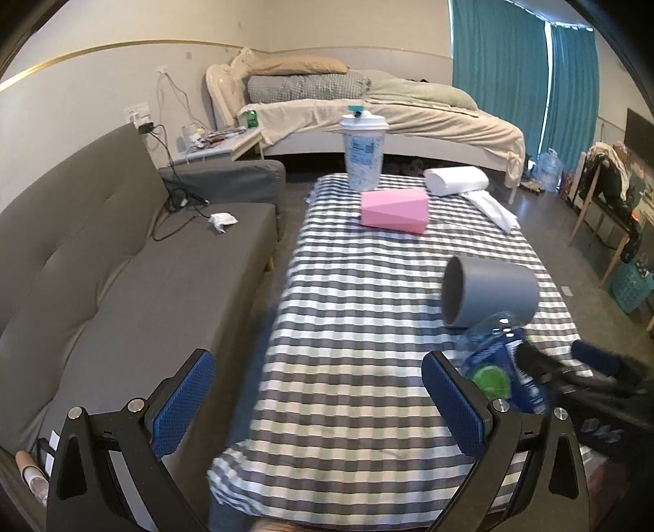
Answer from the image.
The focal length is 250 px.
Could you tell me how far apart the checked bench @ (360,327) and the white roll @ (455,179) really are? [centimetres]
Somewhere around 37.9 centimetres.
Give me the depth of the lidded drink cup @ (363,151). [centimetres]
I'd estimate 39.6 centimetres.
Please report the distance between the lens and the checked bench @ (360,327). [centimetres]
24.4 centimetres or so.
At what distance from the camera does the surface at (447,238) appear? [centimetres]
About 33.9 centimetres from the camera.
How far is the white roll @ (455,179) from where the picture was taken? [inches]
Its depth is about 16.3 inches.
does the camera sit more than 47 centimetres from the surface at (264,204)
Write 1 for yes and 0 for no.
1
